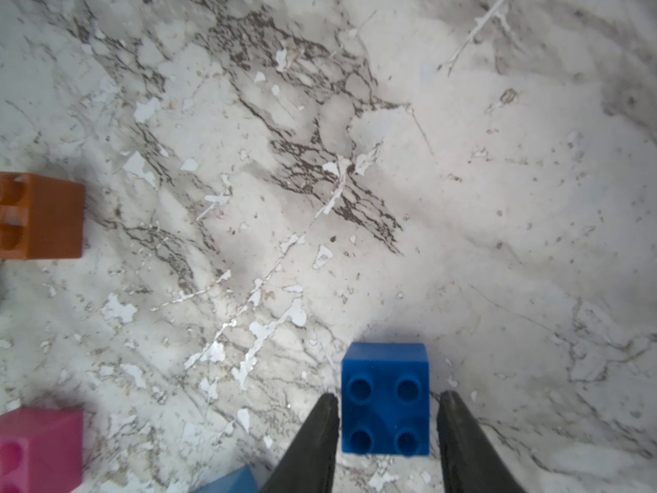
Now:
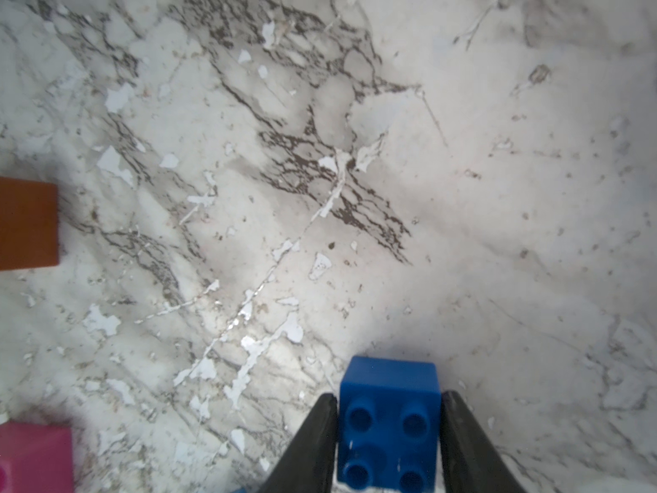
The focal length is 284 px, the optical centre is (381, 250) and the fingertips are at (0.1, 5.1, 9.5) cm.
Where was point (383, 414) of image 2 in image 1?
[381, 386]
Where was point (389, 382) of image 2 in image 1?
[384, 358]
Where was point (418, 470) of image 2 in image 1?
[412, 430]
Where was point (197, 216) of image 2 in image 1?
[212, 213]
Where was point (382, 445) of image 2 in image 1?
[380, 413]
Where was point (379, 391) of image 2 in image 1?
[376, 366]
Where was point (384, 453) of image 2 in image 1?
[382, 420]
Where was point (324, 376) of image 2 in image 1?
[325, 356]
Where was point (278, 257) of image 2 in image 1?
[285, 249]
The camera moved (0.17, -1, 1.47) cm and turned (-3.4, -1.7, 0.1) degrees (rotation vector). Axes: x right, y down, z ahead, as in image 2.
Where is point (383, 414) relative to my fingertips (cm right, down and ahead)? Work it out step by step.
Same point in image 1: (381, 386)
Lens distortion: small
Without the rotation = (381, 386) rotated by (3.4, 1.7, -0.1) degrees = (390, 366)
Shift in y = 366 - 414 = -48 px
Pixels from centre = 366 - 250 = 116 px
Depth = (focal length · move down - pixels from centre · move ahead) / shift = (284 · (-1) - 116 · 1.47) / (-48) = (-284 - 170.52) / (-48) = -454.52 / (-48) = 9.5 cm
Right of the camera ≈ 0.1 cm
Down from the camera ≈ 5.1 cm
Offset = (right, down, depth) - fingertips = (0.1, 5.1, 9.5) - (0.1, 5.1, 9.5) = (0.0, 0.0, 0.0) cm
Between the fingers? yes
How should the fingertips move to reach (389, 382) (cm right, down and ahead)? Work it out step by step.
Same point in image 1: (384, 358)
Lens distortion: small
Without the rotation = (384, 358) rotated by (3.4, 1.7, -0.1) degrees = (392, 339)
Shift in y = 339 - 382 = -43 px
Pixels from centre = 339 - 250 = 89 px
Depth = (focal length · move down - pixels from centre · move ahead) / shift = (284 · (-1) - 89 · 1.47) / (-43) = (-284 - 130.83) / (-43) = -414.83 / (-43) = 9.6 cm
Right of the camera ≈ 0.3 cm
Down from the camera ≈ 4.2 cm
Offset = (right, down, depth) - fingertips = (0.3, 4.2, 9.6) - (0.1, 5.1, 9.5) = (0.2, -0.9, 0.1) cm
Between the fingers? maybe
